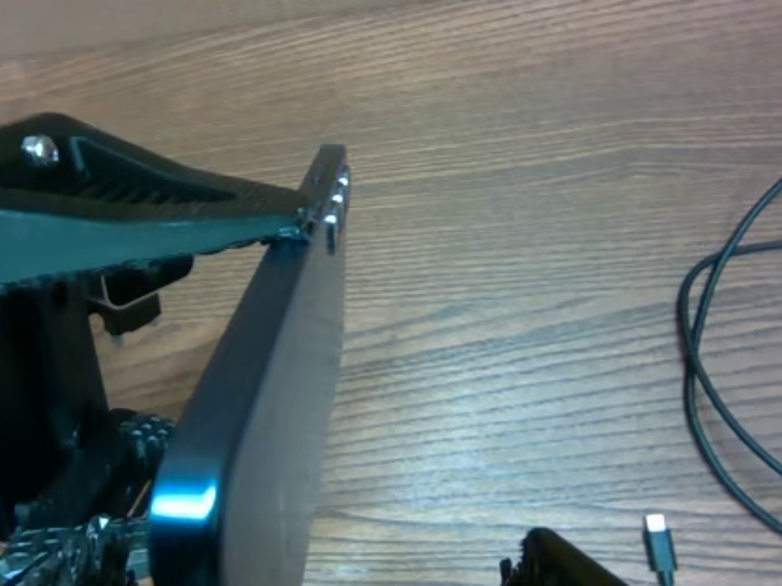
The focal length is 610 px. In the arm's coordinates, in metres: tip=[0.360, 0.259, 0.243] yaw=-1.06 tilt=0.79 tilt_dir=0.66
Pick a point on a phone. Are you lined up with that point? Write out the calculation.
Phone: pixel (251, 431)
Going straight down, the gripper lands at: (397, 558)
Offset right in the picture ≈ -0.006 m
Offset up in the picture ≈ 0.014 m
Picture right, in the arm's axes = (cos(yaw), sin(yaw)) = (cos(-1.06), sin(-1.06)) = (0.489, -0.872)
Picture up, in the arm's axes = (-sin(yaw), cos(yaw)) = (0.872, 0.489)
Move = offset right · picture right + offset up · picture up = -0.006 · (0.489, -0.872) + 0.014 · (0.872, 0.489) = (0.009, 0.012) m
Target = tip + move = (0.360, 0.259) + (0.009, 0.012) = (0.369, 0.271) m
Distance to move = √(0.009² + 0.012²) = 0.015 m
Lined up (within 0.02 m)? 0.015 < 0.02, so yes
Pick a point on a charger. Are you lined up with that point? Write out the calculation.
Charger: pixel (691, 356)
Going straight down, the gripper lands at: (397, 558)
Offset right in the picture ≈ 0.165 m
Offset up in the picture ≈ 0.107 m
Picture right, in the arm's axes = (cos(yaw), sin(yaw)) = (cos(-1.06), sin(-1.06)) = (0.489, -0.872)
Picture up, in the arm's axes = (-sin(yaw), cos(yaw)) = (0.872, 0.489)
Move = offset right · picture right + offset up · picture up = 0.165 · (0.489, -0.872) + 0.107 · (0.872, 0.489) = (0.174, -0.092) m
Target = tip + move = (0.360, 0.259) + (0.174, -0.092) = (0.534, 0.167) m
Distance to move = √(0.174² + (-0.092)²) = 0.197 m
Lined up (within 0.02 m)? 0.197 ≥ 0.02, so no
